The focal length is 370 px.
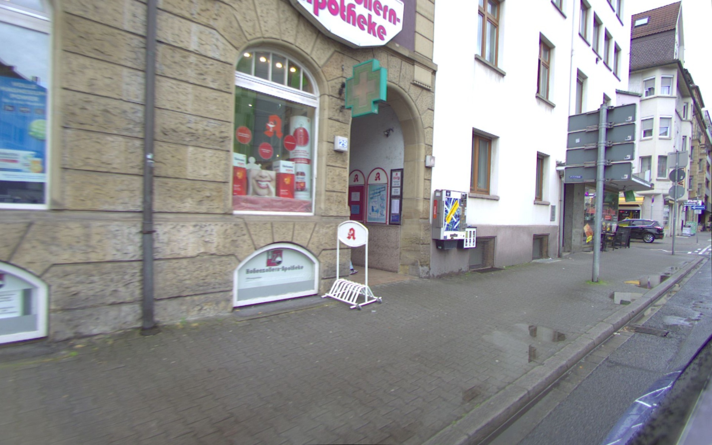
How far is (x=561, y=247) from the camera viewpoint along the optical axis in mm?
13305

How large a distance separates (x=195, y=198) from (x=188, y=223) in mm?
318

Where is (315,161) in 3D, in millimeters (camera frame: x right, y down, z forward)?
(-601, -901, 6080)

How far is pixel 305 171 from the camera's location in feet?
20.1

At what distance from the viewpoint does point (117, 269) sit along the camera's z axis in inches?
158

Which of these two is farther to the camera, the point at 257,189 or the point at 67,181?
the point at 257,189

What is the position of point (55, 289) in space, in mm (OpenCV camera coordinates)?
(-2952, 686, 3669)

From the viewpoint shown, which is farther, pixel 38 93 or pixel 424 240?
pixel 424 240

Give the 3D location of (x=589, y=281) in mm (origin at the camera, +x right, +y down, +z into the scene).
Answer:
(5529, 1409, 8528)

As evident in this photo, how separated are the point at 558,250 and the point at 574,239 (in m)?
1.92

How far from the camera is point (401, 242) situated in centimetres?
816

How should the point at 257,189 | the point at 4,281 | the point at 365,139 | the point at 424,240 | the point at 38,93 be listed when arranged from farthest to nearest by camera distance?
the point at 365,139 → the point at 424,240 → the point at 257,189 → the point at 38,93 → the point at 4,281

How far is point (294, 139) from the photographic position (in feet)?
20.0

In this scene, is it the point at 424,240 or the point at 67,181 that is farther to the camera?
the point at 424,240

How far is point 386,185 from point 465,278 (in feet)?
8.73

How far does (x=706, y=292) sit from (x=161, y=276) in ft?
37.0

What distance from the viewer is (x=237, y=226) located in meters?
4.95

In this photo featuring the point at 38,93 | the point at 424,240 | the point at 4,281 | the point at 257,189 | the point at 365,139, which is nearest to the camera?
the point at 4,281

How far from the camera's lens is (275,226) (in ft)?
17.5

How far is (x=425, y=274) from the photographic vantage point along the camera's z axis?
7854mm

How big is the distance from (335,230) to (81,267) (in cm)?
343

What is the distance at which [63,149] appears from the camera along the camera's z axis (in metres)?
3.72

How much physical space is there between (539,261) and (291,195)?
29.2ft
